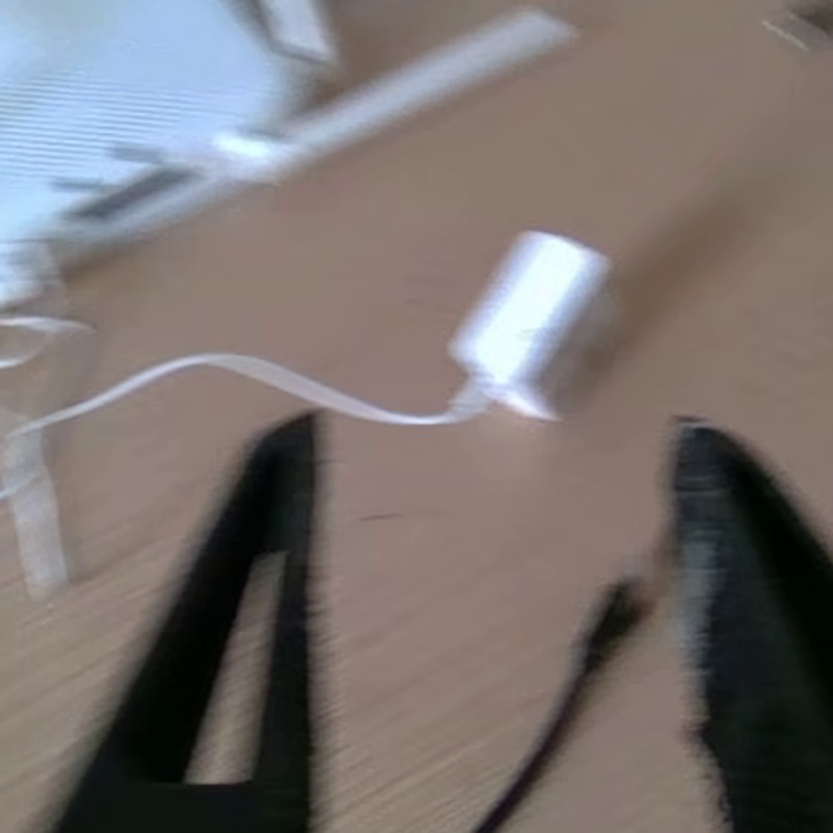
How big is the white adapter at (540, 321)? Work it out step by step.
True size: about 6.3 cm
Edge pixels: (492, 399), (586, 248)
Size in pixels = sqrt((586 - 492)^2 + (399 - 248)^2) = 178 px
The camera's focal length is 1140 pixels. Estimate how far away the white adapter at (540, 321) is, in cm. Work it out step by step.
Depth = focal length * true size / size in pixels = 1140 * 6.3 / 178 = 40.3 cm
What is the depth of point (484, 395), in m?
0.446
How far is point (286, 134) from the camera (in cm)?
51.3
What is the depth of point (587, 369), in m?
0.444
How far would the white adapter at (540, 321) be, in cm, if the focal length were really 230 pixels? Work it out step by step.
Depth = focal length * true size / size in pixels = 230 * 6.3 / 178 = 8.1 cm
